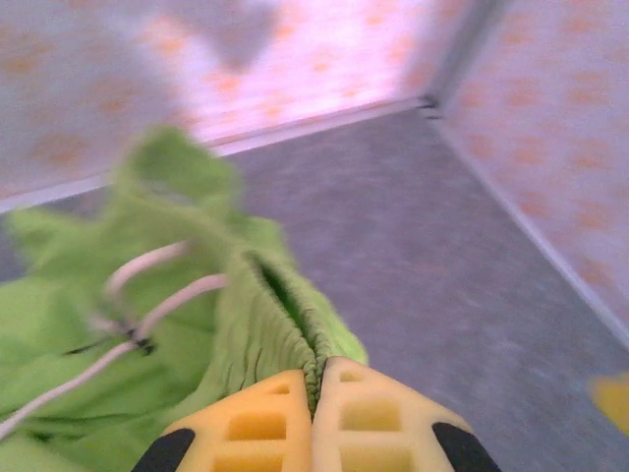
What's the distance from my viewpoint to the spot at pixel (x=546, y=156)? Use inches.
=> about 24.1in
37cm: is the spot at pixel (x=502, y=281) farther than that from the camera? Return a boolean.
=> true
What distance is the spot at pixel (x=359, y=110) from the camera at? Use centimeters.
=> about 65.7cm
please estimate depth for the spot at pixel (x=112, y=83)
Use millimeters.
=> about 419mm
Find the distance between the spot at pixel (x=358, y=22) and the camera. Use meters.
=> about 0.521m
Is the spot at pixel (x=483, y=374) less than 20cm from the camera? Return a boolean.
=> false
